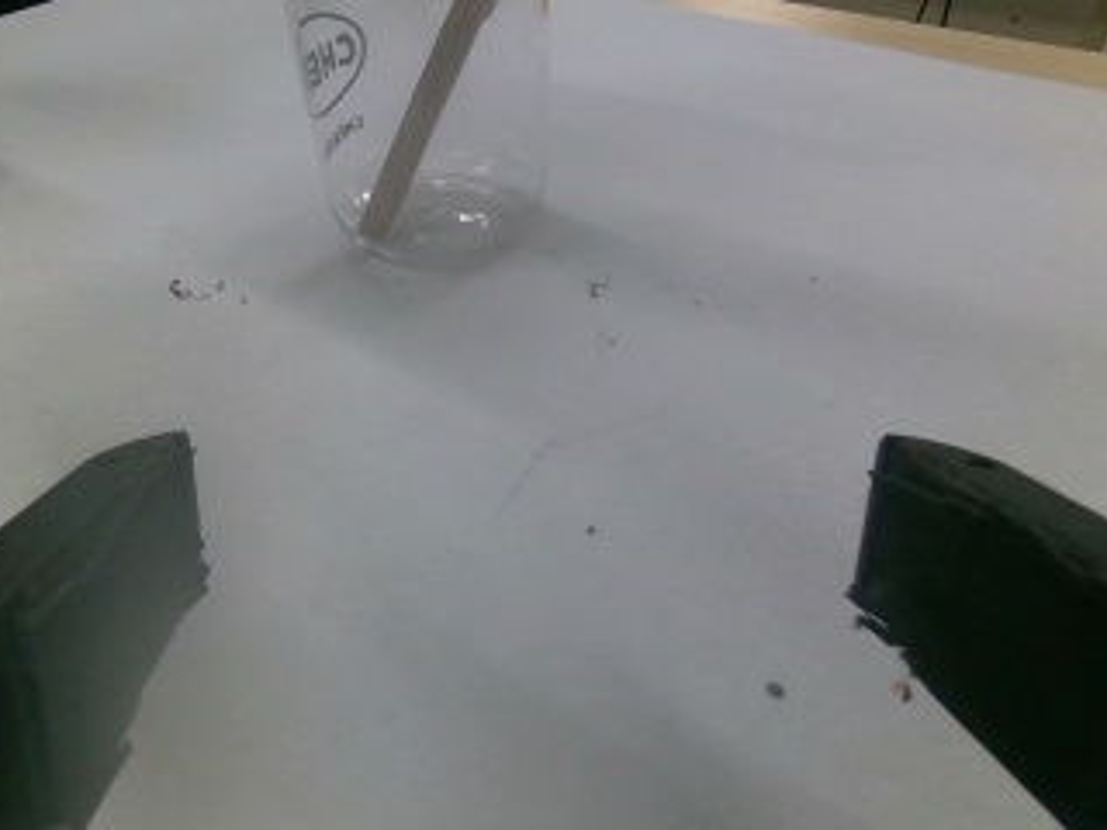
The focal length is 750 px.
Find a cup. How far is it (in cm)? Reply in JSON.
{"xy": [420, 70], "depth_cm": 20.3}
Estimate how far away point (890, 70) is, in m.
0.332
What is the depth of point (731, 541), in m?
0.161
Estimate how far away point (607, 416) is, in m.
0.191
